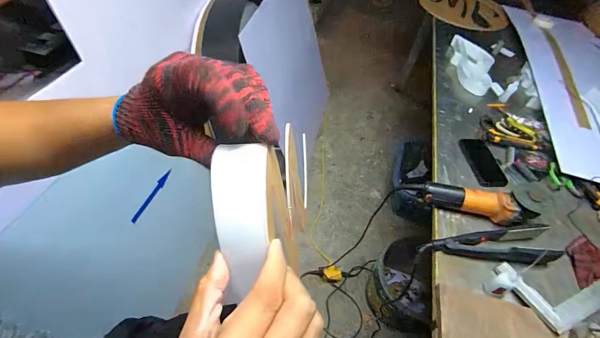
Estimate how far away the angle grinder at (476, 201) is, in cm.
74.0
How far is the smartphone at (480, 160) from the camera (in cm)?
90.2
